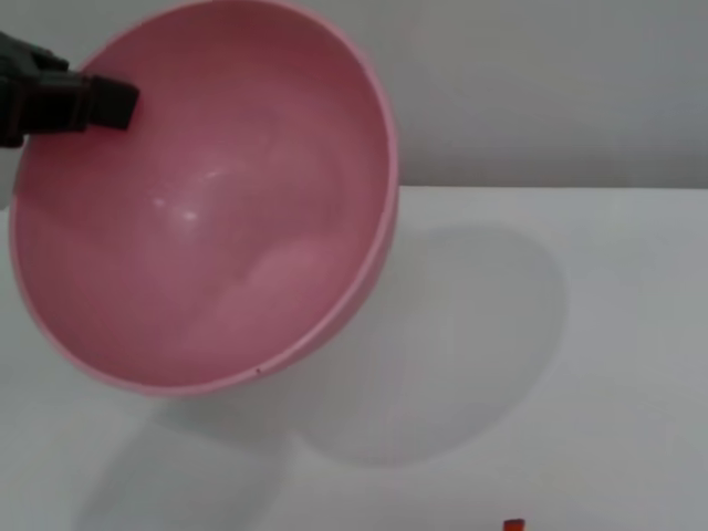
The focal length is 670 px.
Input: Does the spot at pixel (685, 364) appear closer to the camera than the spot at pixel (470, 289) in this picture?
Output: yes
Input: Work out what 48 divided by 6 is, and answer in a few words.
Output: It equals eight.
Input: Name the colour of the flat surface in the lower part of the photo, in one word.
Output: White
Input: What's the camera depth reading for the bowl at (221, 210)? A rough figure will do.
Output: 332 mm
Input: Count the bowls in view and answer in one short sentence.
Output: There is one bowl.
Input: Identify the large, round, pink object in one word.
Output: Bowl
